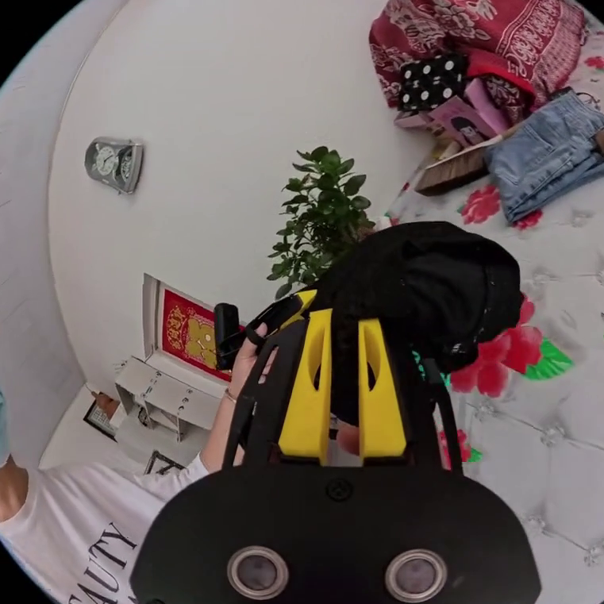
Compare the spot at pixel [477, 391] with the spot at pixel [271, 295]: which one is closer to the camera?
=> the spot at pixel [477, 391]
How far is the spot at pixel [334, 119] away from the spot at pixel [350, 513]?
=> approximately 136 centimetres
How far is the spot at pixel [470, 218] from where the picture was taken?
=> approximately 54 centimetres
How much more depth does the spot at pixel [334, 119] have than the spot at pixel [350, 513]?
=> approximately 90 centimetres
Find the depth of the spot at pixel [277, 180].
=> approximately 113 centimetres
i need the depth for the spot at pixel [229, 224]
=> approximately 128 centimetres
